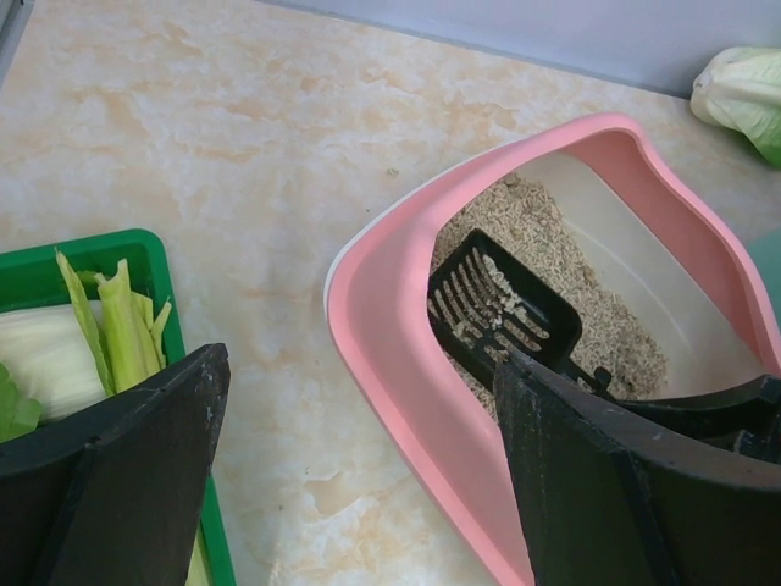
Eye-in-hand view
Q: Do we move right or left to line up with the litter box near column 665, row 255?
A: right
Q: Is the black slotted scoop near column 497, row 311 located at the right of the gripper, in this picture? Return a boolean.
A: true
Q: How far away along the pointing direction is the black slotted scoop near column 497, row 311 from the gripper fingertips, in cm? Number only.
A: 17
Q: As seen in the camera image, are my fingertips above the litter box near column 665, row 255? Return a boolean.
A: false
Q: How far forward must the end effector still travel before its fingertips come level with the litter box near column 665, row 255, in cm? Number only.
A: 22
